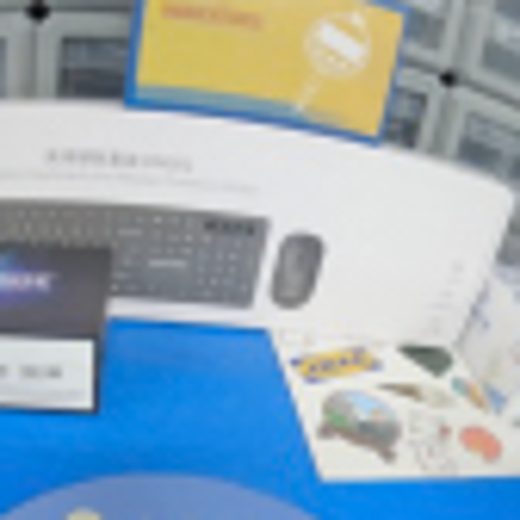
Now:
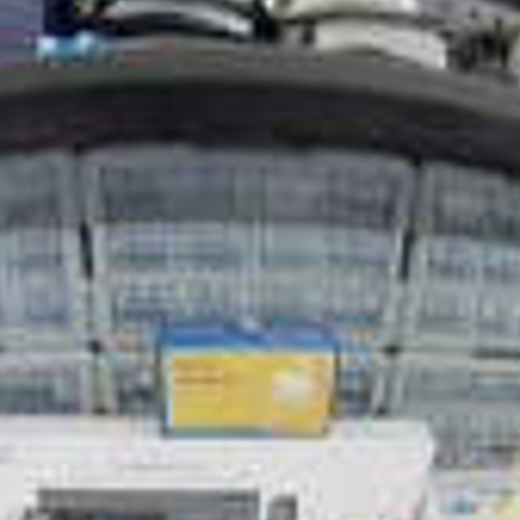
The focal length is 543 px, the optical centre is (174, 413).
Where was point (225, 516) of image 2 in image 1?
[210, 263]
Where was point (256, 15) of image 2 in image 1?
out of view
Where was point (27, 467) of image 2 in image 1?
out of view
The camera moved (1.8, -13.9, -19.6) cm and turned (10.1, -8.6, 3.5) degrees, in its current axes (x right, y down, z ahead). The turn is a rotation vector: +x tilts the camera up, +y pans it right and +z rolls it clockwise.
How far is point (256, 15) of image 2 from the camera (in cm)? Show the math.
In image 1: out of view, so can't triangulate
Estimated depth ≈ 31.6 cm
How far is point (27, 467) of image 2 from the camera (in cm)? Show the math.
In image 1: out of view, so can't triangulate
Estimated depth ≈ 51.0 cm
